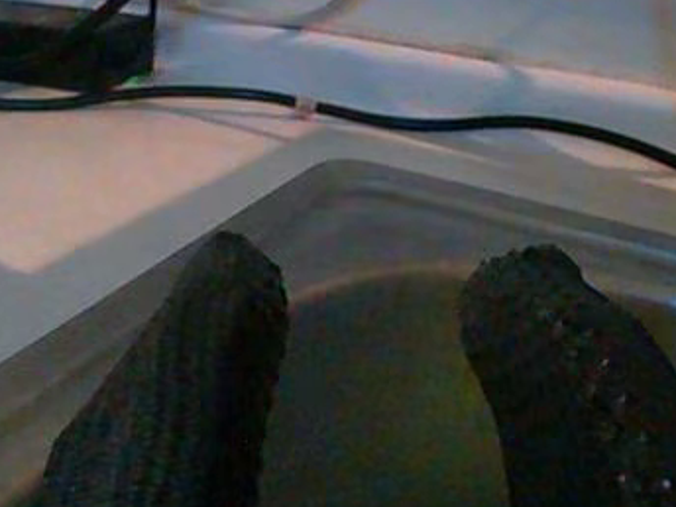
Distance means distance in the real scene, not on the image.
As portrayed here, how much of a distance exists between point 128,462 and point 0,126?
0.33 m

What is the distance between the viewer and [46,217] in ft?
0.91

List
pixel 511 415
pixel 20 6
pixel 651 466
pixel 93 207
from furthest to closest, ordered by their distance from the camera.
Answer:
pixel 20 6
pixel 93 207
pixel 511 415
pixel 651 466

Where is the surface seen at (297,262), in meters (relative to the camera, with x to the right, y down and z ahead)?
(-0.014, 0.003, 0.264)

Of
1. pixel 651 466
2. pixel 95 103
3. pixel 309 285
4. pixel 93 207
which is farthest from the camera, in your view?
pixel 95 103

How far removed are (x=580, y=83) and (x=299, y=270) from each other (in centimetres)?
16.0

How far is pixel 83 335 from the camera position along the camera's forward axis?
21.6 centimetres

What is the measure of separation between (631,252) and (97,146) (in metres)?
0.22

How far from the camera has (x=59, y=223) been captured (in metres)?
0.28

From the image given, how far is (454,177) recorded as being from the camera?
326 millimetres

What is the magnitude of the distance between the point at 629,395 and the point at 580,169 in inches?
10.85

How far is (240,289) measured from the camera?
89mm

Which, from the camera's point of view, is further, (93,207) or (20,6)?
(20,6)

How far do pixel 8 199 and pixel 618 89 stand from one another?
9.80 inches

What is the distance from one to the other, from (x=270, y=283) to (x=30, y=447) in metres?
0.11

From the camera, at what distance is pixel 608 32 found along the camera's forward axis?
324 mm

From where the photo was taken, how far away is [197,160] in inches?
13.07

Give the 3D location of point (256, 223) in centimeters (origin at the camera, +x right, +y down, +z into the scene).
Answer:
(-3.0, -1.1, 28.2)

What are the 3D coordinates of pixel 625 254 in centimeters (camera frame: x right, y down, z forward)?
(10.0, 0.0, 27.5)

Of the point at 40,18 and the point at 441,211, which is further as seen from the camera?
the point at 40,18

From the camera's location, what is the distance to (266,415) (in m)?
0.09

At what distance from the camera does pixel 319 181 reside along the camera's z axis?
314mm

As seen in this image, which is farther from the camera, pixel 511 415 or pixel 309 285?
pixel 309 285
